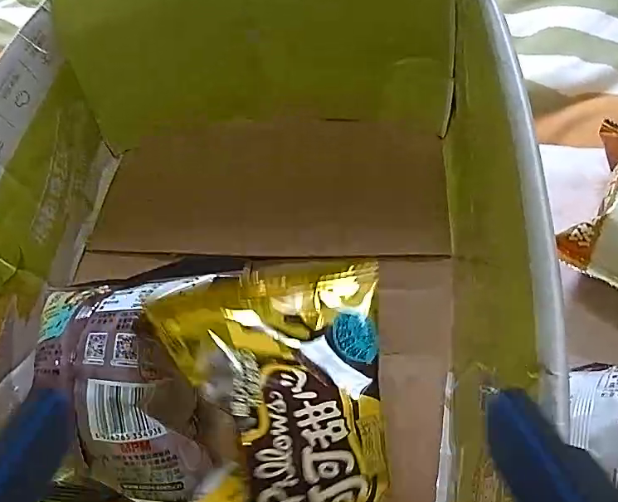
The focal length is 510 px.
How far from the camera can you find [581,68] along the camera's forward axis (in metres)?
0.547

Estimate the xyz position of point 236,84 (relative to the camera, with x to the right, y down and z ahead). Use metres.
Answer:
(-0.046, -0.108, 0.316)

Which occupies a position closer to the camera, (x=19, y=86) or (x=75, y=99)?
(x=19, y=86)

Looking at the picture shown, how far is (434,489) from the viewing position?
20.7 cm

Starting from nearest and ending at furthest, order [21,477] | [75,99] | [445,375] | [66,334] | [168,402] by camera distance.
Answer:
1. [21,477]
2. [168,402]
3. [66,334]
4. [445,375]
5. [75,99]

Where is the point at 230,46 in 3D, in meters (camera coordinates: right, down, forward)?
(-0.047, -0.126, 0.293)

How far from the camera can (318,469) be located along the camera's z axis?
0.512 feet

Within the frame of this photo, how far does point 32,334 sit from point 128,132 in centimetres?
15.3

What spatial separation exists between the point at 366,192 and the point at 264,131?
0.087 metres

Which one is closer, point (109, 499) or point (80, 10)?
point (109, 499)

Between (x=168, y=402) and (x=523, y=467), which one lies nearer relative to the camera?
(x=523, y=467)

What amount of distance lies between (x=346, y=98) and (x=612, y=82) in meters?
0.439

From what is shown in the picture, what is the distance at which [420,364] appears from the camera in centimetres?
24.1

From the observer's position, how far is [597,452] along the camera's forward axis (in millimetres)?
144

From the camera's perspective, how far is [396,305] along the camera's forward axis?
26.1cm

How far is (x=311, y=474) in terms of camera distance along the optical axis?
156 mm

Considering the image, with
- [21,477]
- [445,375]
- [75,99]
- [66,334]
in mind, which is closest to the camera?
[21,477]

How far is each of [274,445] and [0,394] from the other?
0.552ft

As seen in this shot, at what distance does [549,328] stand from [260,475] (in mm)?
101

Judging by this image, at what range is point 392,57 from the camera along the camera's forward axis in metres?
0.296

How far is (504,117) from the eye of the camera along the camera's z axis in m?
0.171

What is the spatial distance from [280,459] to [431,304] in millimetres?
131

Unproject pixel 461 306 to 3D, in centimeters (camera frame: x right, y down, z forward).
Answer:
(7.2, 2.6, 23.3)
